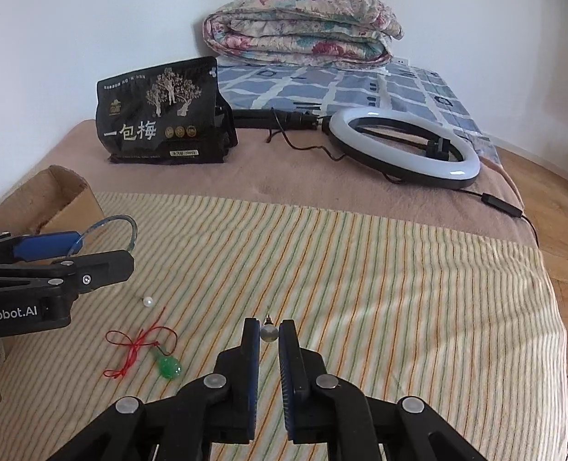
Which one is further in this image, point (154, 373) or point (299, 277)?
point (299, 277)

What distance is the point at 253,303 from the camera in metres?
0.219

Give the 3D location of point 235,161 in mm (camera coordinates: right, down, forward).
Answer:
(-68, -100, 391)

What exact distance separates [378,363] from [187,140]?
35.5 centimetres

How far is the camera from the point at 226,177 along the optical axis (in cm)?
36.0

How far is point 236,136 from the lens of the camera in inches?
16.49

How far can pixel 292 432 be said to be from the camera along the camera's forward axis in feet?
0.191

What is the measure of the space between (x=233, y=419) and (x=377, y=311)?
6.96 inches

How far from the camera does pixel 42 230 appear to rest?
0.206m

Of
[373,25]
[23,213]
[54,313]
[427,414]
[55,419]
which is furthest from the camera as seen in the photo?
[373,25]

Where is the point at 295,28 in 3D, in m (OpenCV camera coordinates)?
(0.057, -0.748, 0.847)

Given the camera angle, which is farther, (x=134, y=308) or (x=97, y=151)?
(x=97, y=151)

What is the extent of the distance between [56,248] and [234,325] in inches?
6.03

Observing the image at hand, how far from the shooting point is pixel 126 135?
0.386 meters

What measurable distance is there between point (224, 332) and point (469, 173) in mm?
365

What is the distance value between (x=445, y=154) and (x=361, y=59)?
72.0 centimetres

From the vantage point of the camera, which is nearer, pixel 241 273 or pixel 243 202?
pixel 241 273

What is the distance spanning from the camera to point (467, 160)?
0.355 metres

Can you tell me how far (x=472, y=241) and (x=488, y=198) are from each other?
0.344 ft

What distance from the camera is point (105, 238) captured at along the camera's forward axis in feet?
0.925

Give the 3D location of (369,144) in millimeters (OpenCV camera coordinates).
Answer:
(110, -112, 343)

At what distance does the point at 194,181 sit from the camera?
357mm

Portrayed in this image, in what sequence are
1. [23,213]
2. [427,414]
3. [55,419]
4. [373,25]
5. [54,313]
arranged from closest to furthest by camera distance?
[427,414] → [54,313] → [55,419] → [23,213] → [373,25]
